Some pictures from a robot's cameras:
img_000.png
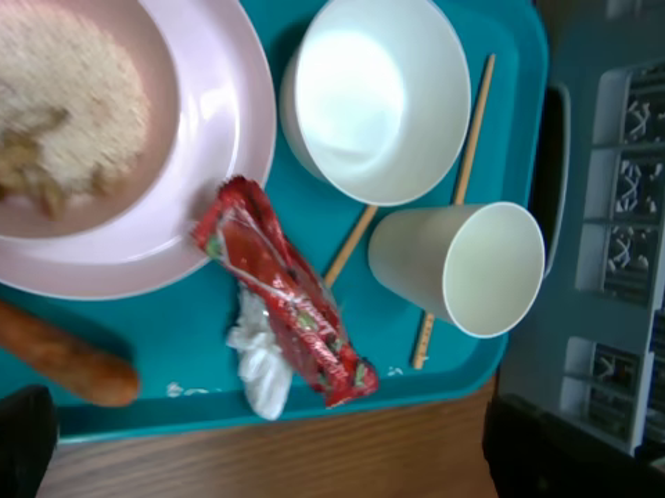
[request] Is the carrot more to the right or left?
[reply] left
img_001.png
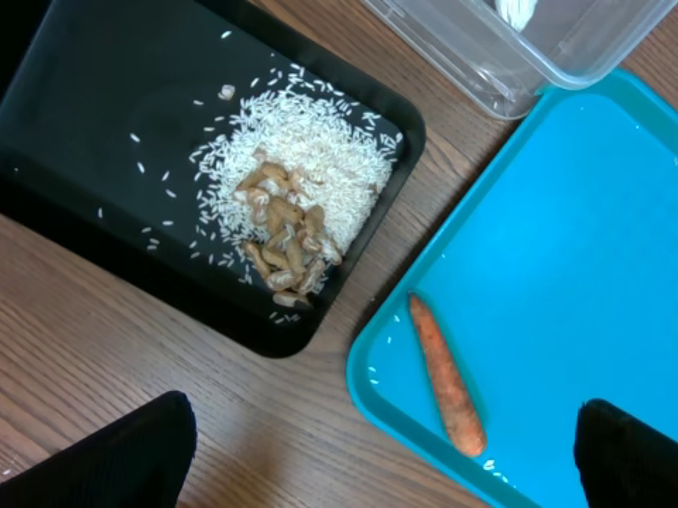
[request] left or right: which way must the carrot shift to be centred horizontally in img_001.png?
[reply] left
